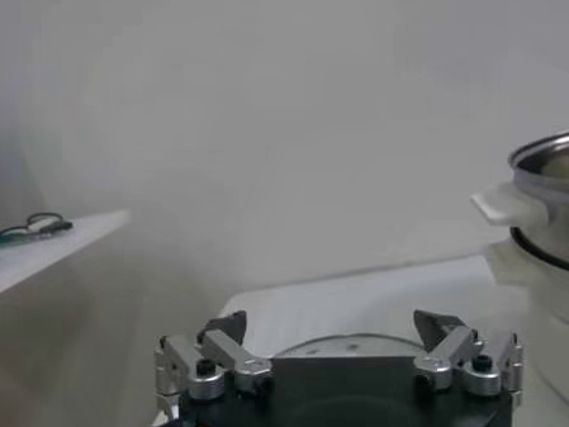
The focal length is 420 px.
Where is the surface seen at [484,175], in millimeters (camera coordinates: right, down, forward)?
(332, -63, 671)

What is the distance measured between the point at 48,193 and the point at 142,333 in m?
0.325

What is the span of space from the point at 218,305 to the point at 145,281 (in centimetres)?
15.1

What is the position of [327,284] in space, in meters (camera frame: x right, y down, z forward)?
(0.076, 0.125, 0.727)

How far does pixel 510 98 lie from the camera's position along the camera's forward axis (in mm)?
635

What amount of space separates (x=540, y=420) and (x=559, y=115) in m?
0.483

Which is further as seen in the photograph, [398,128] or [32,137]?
[32,137]

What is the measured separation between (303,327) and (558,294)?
359 mm

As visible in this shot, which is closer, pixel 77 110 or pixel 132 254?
pixel 77 110

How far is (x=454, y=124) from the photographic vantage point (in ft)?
2.162

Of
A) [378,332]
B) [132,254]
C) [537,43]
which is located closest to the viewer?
[378,332]

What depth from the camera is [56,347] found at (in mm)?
894

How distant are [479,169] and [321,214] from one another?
27.6 cm

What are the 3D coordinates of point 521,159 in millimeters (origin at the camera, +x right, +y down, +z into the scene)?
(242, -55, 411)

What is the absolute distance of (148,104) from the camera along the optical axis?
73.3 centimetres

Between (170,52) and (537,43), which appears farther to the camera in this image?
(170,52)

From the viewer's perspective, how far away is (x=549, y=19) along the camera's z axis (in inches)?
23.57

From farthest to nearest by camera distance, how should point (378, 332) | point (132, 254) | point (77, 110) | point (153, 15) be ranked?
1. point (132, 254)
2. point (77, 110)
3. point (153, 15)
4. point (378, 332)

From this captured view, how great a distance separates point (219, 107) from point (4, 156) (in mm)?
428

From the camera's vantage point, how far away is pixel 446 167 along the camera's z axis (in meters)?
0.678

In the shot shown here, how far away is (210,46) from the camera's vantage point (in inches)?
27.26

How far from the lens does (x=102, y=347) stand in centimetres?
87.7

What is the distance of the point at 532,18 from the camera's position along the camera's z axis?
0.602m
